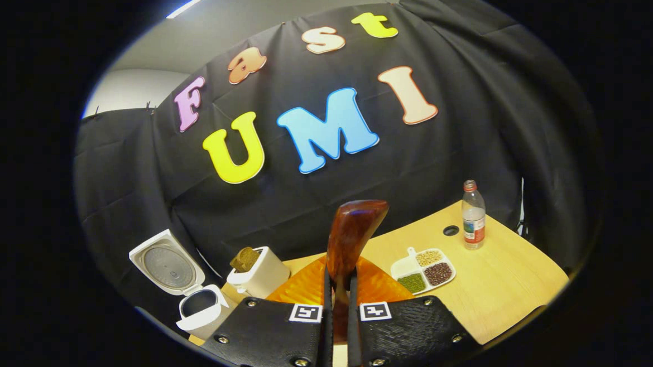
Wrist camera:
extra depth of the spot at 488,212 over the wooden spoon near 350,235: 0.45 meters.
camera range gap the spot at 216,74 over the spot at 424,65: 0.11 meters.
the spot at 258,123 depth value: 0.74 meters.
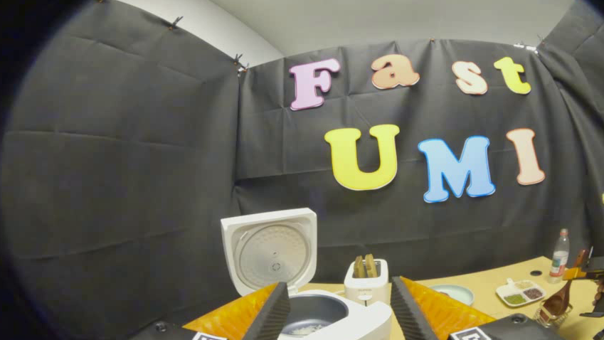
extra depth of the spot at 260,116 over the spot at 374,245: 0.38 meters.
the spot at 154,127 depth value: 0.83 meters.
